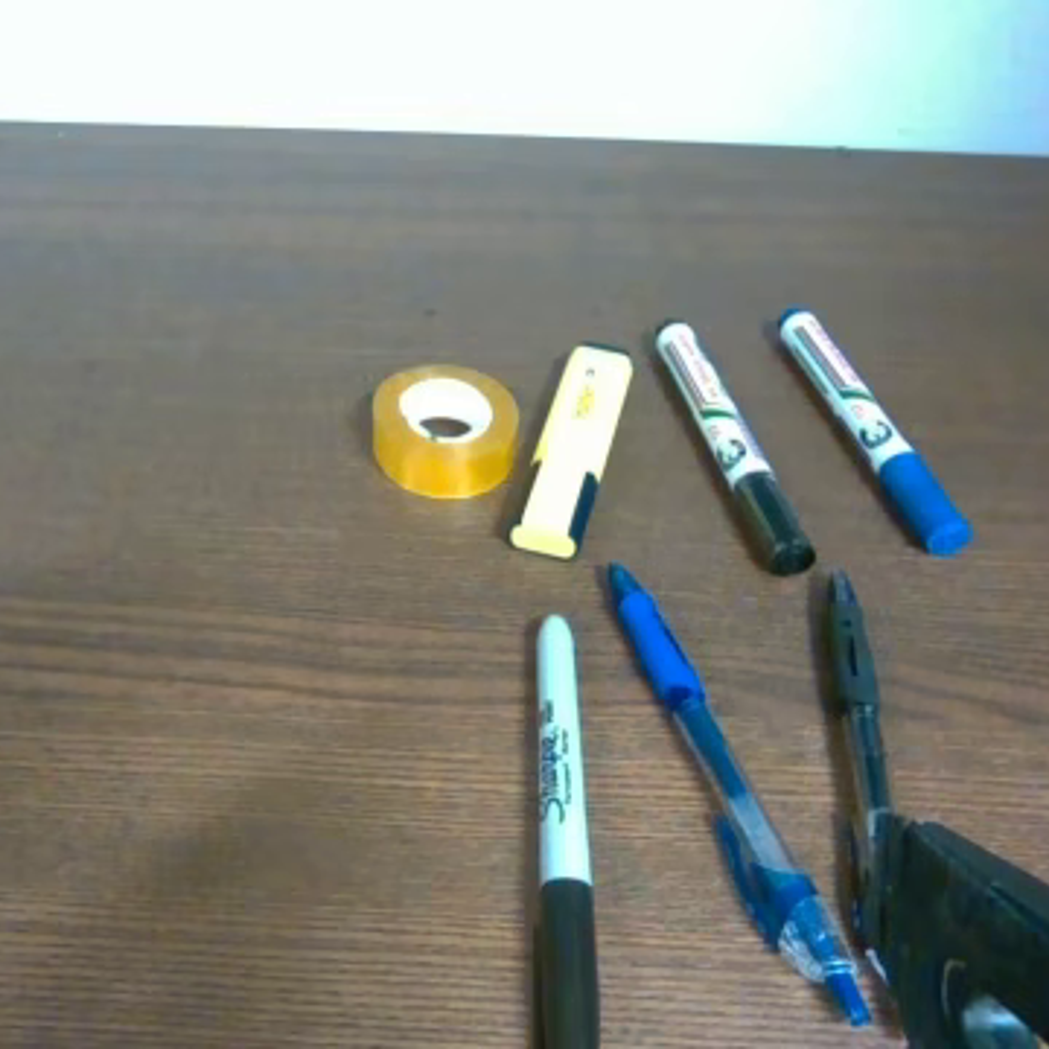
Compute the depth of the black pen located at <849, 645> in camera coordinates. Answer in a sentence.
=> The depth at the black pen located at <849, 645> is 284 millimeters.
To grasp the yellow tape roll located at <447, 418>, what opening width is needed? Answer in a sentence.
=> For the yellow tape roll located at <447, 418>, the width is 51 millimeters.
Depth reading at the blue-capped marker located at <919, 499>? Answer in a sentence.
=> The depth of the blue-capped marker located at <919, 499> is 328 millimeters.
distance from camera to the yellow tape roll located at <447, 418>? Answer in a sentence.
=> In this image, the depth of the yellow tape roll located at <447, 418> is roughly 358 millimeters.
